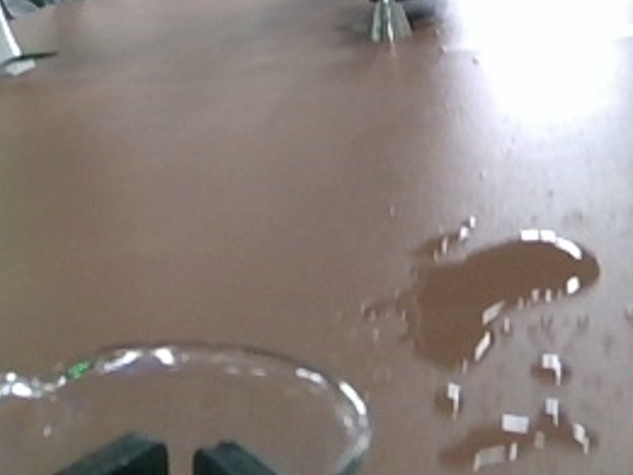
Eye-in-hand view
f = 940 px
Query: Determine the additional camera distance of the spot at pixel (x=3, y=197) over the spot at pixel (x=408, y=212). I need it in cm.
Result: About 10.5cm further away.
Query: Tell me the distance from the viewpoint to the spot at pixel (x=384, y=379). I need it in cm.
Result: 34.6cm from the camera.
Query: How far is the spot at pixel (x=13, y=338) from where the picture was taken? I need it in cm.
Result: The camera is 40.9cm from the spot at pixel (x=13, y=338).
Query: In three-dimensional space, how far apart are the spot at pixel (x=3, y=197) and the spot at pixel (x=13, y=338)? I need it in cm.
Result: Roughly 20.9cm in a straight line.
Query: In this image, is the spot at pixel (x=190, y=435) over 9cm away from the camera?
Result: Yes.
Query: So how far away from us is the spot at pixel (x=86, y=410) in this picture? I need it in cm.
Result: Depth: 14.5cm.
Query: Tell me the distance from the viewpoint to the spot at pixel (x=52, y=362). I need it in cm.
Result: Roughly 38.6cm.
